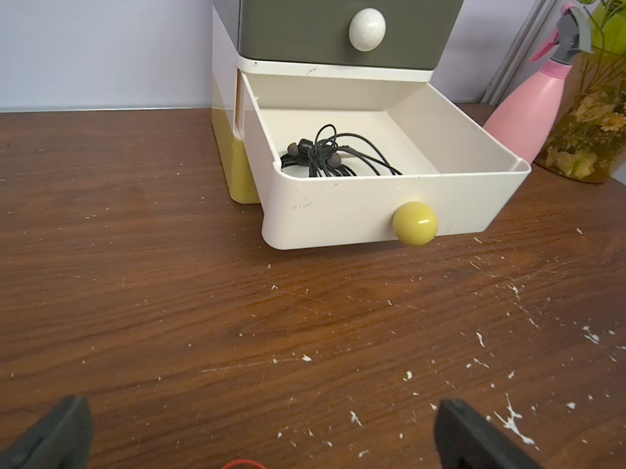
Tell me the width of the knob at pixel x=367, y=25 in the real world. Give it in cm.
about 2.9 cm
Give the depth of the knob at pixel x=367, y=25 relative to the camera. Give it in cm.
about 26.5 cm
